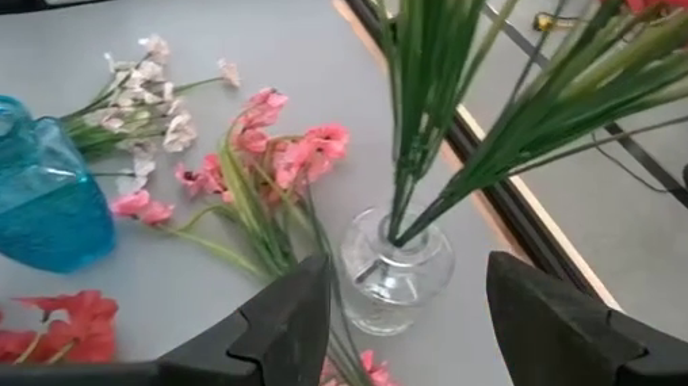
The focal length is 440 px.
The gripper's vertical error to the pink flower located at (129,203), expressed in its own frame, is 6 cm down.
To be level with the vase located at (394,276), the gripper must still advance 13 cm.
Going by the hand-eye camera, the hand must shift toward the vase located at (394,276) down.
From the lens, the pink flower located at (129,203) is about 33 cm away.
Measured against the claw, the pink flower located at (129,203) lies left.
